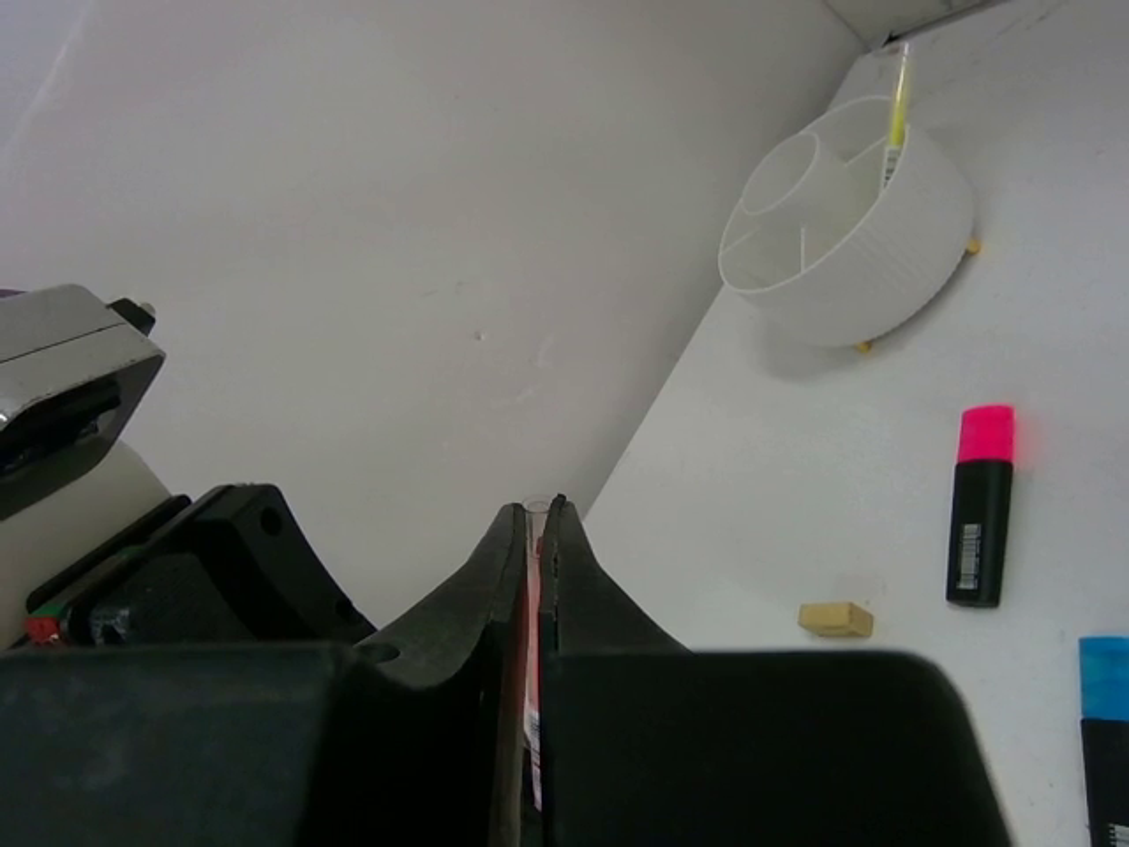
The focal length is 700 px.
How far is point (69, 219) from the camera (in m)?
0.530
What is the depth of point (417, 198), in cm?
60.1
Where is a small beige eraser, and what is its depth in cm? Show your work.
Position in the image: (824, 618)
Edge pixels: (800, 619), (872, 619)
Apparent span = 872 − 800 = 72 px
Real span ≈ 3.7 cm
Distance = focal length × real span ÷ apparent span = 700 × 3.7 ÷ 72 = 36.0 cm
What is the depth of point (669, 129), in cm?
65.6
